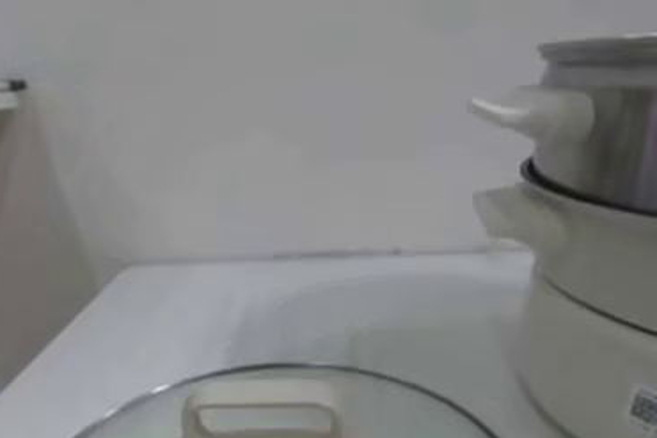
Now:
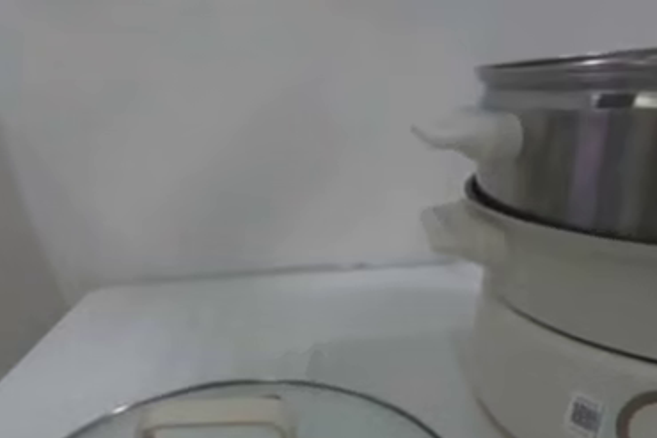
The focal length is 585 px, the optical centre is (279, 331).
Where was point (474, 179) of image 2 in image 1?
[531, 162]
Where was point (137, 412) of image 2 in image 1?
[180, 391]
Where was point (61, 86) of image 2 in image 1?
[98, 62]
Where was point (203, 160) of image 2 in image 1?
[239, 140]
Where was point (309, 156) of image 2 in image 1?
[348, 138]
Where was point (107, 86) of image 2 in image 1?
[144, 62]
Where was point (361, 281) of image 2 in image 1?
[397, 266]
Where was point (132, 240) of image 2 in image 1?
[165, 220]
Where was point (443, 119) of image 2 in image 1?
[504, 97]
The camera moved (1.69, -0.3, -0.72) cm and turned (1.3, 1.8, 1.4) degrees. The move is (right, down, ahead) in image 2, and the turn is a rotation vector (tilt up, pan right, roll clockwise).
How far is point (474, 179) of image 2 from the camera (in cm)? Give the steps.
Same point in image 1: (531, 162)
Lens distortion: small
Corrected for the turn = (531, 162) rotated by (-1.3, -1.8, -1.4) degrees = (504, 173)
Disparity in x = 504 - 474 = 30 px
Pixels from centre = 504 - 279 = 225 px
Depth = (focal length · move right - pixels from centre · move ahead) / disparity = (585 · 1.69 - 225 · (-0.72)) / 30 = (988.65 - (-162)) / 30 = 1150.65 / 30 = 38.4 cm
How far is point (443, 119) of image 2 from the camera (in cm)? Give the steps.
Same point in image 1: (504, 97)
Lens distortion: small
Corrected for the turn = (504, 97) rotated by (-1.3, -1.8, -1.4) degrees = (476, 110)
Disparity in x = 476 - 443 = 33 px
Pixels from centre = 476 - 279 = 197 px
Depth = (focal length · move right - pixels from centre · move ahead) / disparity = (585 · 1.69 - 197 · (-0.72)) / 33 = (988.65 - (-141.84)) / 33 = 1130.49 / 33 = 34.3 cm
